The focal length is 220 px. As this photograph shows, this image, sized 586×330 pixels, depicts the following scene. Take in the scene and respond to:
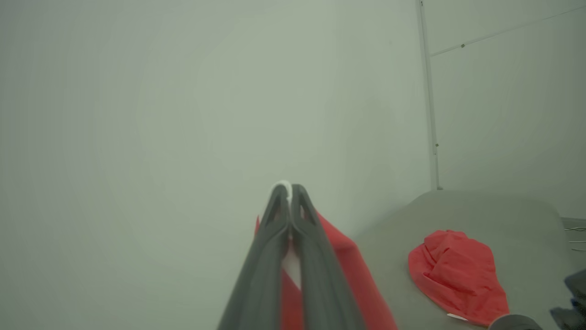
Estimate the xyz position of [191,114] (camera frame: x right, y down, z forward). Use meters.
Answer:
(-0.246, -0.141, 0.526)

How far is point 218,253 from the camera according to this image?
1.885ft

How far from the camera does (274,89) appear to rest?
654 mm

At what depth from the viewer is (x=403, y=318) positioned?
469 millimetres

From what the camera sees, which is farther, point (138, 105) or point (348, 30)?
point (348, 30)

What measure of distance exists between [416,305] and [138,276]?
0.610m

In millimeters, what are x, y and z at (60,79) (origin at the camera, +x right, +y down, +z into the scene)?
(-416, -169, 369)

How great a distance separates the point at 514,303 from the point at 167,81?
0.896 metres

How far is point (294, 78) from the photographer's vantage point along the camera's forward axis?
2.238ft

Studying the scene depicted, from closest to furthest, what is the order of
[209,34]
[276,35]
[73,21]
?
[73,21] → [209,34] → [276,35]

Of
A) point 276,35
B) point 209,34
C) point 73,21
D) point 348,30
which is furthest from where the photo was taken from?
point 348,30

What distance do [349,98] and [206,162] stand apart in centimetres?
52.3

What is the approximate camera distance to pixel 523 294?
44.0 centimetres

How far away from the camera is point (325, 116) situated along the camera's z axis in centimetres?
72.9

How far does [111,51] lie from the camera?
41.9 cm

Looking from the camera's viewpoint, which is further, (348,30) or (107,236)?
(348,30)

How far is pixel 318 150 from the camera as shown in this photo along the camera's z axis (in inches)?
28.34

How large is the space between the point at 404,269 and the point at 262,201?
44.2 centimetres

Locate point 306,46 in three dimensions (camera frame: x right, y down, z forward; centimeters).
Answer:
(3.7, -40.3, 70.0)

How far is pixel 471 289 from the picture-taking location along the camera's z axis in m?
0.449

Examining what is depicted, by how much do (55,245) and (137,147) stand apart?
22.2 cm

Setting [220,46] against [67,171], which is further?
[220,46]

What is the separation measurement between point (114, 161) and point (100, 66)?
7.23 inches
